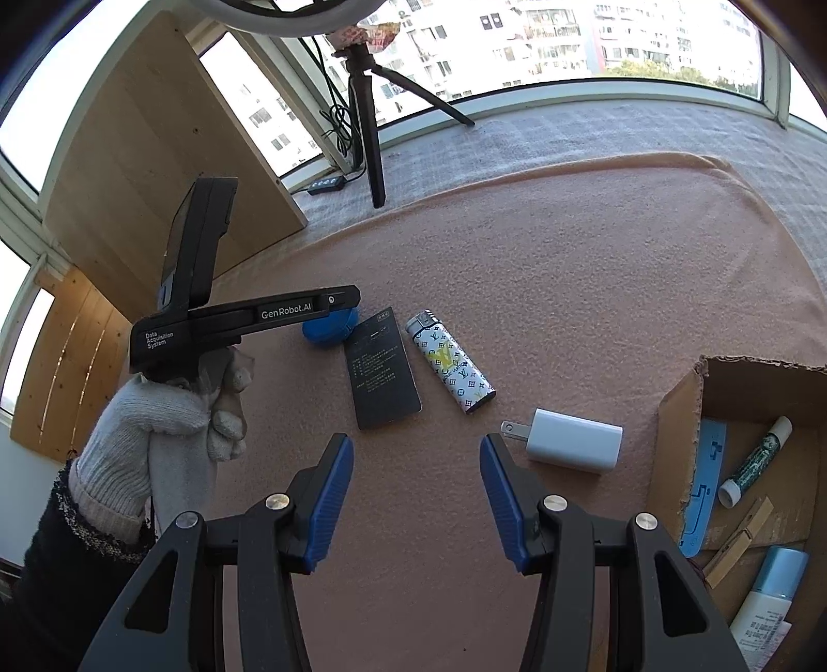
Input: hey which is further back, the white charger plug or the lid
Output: The lid
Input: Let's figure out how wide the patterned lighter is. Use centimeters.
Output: About 2.3 centimetres
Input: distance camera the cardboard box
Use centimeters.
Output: About 11.1 centimetres
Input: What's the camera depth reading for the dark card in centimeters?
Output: About 23.1 centimetres
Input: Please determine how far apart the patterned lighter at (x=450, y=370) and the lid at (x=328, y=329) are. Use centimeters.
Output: About 11.1 centimetres
